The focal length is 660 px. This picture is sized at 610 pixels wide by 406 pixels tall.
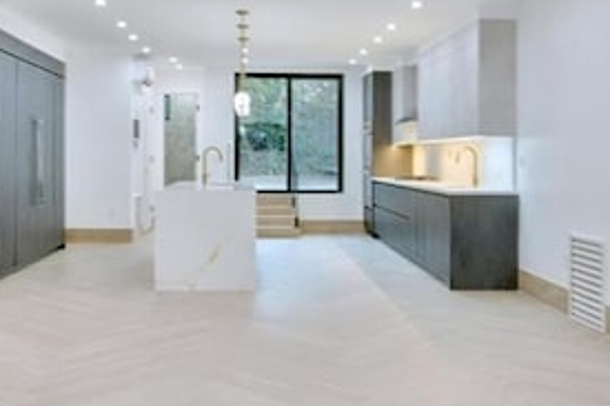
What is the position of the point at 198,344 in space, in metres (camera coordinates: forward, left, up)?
(4.64, 0.75, -0.98)

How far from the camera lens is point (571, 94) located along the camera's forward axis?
576 cm

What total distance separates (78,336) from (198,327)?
891 millimetres

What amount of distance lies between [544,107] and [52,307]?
4844 mm

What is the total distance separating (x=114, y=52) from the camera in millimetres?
9627

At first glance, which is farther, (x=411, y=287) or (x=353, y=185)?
(x=353, y=185)

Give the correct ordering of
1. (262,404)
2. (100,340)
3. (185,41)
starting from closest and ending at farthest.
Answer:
(262,404)
(100,340)
(185,41)

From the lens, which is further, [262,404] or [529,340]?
[529,340]

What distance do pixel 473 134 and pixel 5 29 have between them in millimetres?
5117

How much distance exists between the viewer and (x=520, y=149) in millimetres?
6810

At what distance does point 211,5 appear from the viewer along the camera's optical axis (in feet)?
21.8

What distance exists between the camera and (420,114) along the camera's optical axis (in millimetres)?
9073

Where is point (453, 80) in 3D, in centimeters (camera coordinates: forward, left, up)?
(770, -171, 144)

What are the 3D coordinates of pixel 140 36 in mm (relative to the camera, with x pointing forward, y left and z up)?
(8378, 2153, 2181)

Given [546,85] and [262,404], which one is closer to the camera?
[262,404]

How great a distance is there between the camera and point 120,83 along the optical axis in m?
9.69

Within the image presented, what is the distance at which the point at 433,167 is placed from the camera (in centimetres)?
1004

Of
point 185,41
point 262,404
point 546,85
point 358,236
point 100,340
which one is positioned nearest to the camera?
point 262,404

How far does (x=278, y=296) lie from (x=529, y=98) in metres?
3.14

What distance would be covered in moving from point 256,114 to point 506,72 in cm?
571

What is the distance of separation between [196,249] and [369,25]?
11.0ft

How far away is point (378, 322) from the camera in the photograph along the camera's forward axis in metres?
5.41

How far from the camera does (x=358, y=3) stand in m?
6.59
